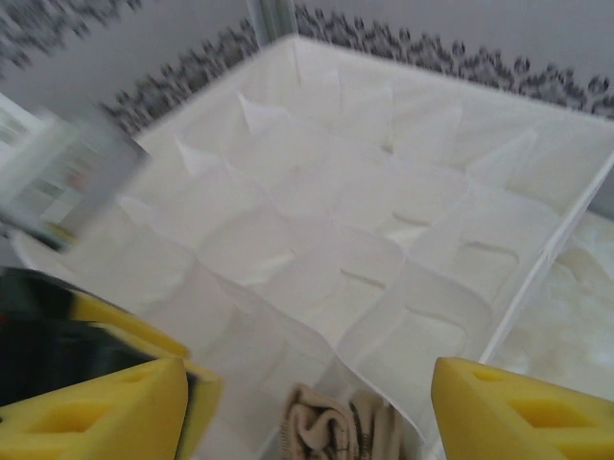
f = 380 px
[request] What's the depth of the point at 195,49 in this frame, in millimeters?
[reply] Approx. 446 millimeters.
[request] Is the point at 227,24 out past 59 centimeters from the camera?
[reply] No.
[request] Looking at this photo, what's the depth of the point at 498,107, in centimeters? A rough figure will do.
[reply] Approx. 29 centimeters.
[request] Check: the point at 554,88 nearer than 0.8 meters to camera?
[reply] Yes.
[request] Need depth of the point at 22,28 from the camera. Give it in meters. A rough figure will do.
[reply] Approx. 0.33 meters.
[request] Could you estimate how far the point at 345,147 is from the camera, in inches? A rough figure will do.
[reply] Approx. 13 inches.
